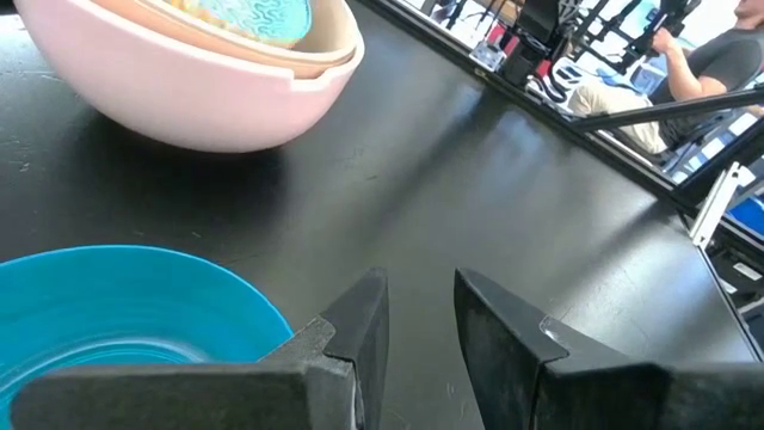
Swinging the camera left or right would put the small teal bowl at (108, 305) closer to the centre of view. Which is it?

left

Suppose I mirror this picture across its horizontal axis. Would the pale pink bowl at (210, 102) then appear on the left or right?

left

